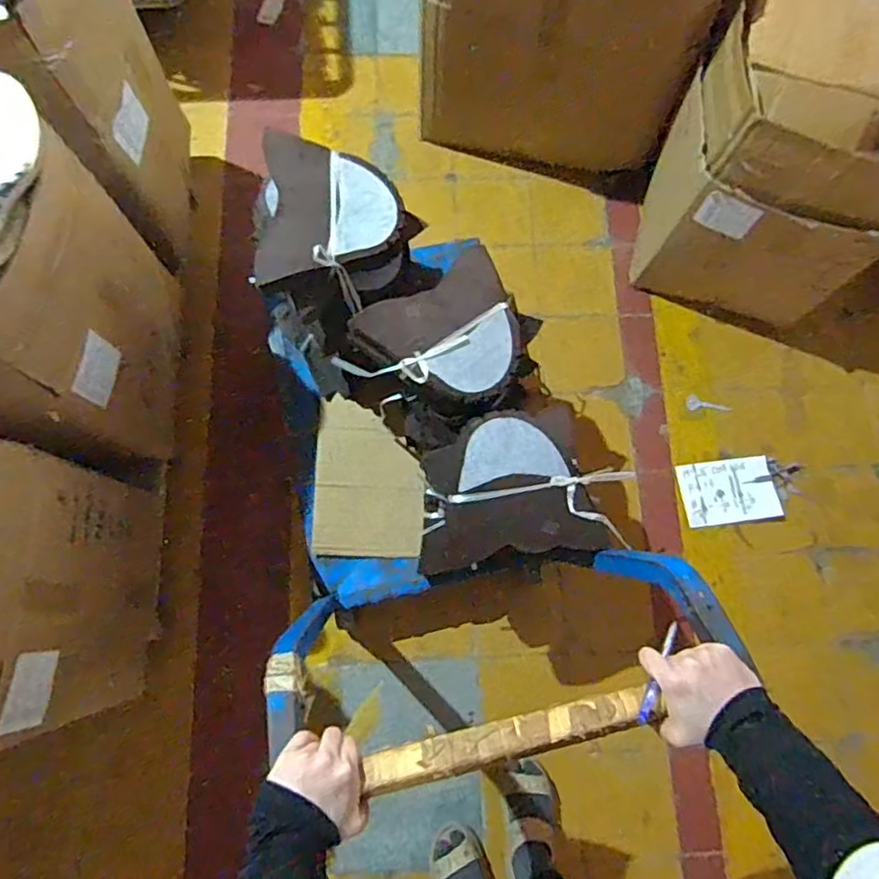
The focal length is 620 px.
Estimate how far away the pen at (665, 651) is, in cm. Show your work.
Edge pixels: (673, 621), (644, 725)
Physical span parallel to the image plane ~ 10.7 cm
Apparent span = sqrt((673 - 644)**2 + (725 - 621)**2) = 108 px
Depth = focal length * physical span / apparent span = 620 * 10.7 / 108 = 61.4 cm
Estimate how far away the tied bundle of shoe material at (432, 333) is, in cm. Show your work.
Edge pixels: (404, 405), (541, 324)
Physical span parallel to the image plane ~ 25.9 cm
Apparent span = sqrt((541 - 404)**2 + (405 - 324)**2) = 159 px
Depth = focal length * physical span / apparent span = 620 * 25.9 / 159 = 101.0 cm
